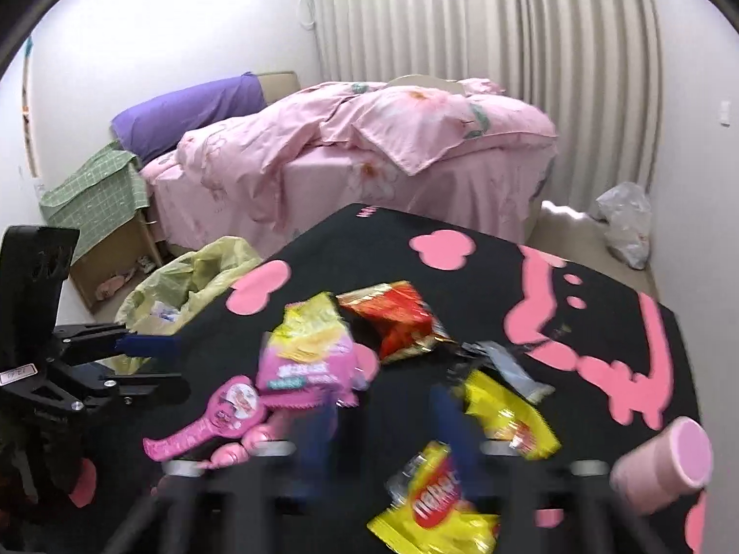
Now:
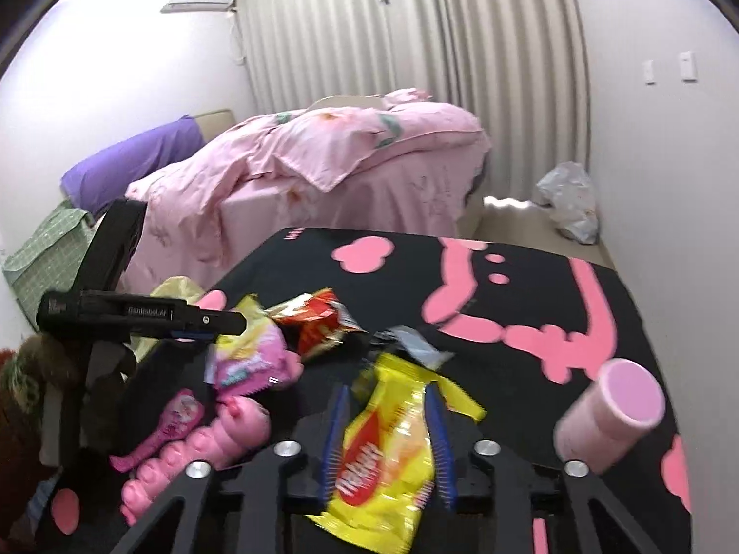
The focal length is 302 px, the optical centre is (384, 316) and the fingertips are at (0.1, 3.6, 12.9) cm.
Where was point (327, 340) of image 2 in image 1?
[416, 346]
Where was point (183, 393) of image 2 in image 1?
[239, 381]
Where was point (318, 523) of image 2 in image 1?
[389, 544]
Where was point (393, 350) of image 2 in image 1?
[480, 366]
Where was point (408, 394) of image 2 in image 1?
[494, 418]
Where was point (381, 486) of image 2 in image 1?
[456, 510]
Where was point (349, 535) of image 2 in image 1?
out of view
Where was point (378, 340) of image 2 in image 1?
[466, 352]
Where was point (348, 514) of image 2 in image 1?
[419, 536]
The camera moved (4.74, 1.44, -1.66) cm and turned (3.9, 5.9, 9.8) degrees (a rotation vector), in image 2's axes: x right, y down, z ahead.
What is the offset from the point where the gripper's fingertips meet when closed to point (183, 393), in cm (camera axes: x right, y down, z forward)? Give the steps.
Match in image 1: (239, 381)
Lens distortion: too large to triangulate
Depth by eye ≈ 20.0 cm
Right of the camera ≈ -16.4 cm
Down from the camera ≈ 6.3 cm
Offset = (right, down, depth) − fingertips = (-16.4, 6.3, 20.0) − (0.1, 3.6, 12.9) = (-16.5, 2.7, 7.1) cm
Would the fingertips close on that exact spot? no
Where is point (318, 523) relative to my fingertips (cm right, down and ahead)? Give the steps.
Match in image 1: (389, 544)
Lens distortion: too large to triangulate
Depth by eye ≈ 13.7 cm
Right of the camera ≈ -3.7 cm
Down from the camera ≈ 11.5 cm
Offset = (right, down, depth) − fingertips = (-3.7, 11.5, 13.7) − (0.1, 3.6, 12.9) = (-3.8, 7.9, 0.8) cm
Would the fingertips close on that exact spot? no
